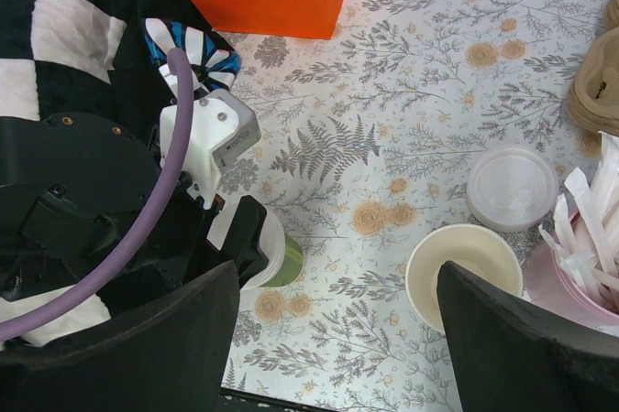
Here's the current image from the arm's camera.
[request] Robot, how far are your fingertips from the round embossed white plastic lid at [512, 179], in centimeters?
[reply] 34.8 cm.
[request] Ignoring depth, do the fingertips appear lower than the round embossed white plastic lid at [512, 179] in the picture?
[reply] Yes.
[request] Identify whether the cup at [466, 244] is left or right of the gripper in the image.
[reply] Right.
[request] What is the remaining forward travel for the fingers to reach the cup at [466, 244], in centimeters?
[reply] 11.0 cm.
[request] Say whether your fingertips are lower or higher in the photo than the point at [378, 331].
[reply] Higher.
